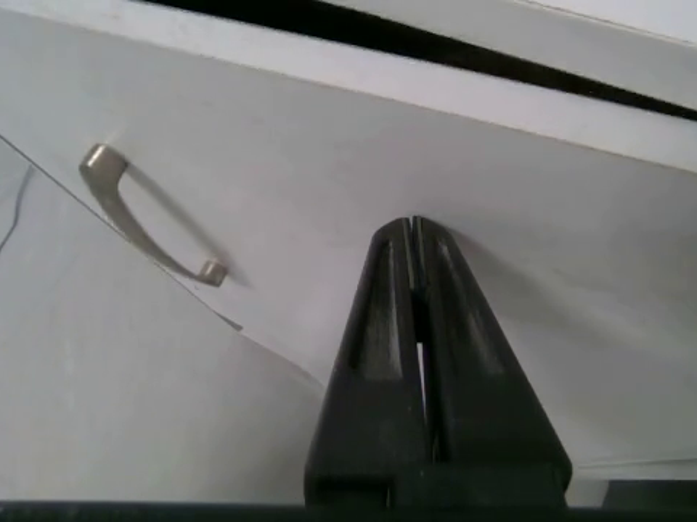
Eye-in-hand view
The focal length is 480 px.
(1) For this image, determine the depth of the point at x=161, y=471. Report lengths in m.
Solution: It's about 0.917m away.
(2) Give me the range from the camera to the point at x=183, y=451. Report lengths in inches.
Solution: It's about 36.2in away.
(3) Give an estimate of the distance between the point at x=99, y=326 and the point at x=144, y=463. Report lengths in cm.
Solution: Close to 30.2cm.
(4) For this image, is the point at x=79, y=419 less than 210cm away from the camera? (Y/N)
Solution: Y
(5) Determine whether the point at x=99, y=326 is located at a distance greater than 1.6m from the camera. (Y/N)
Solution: N
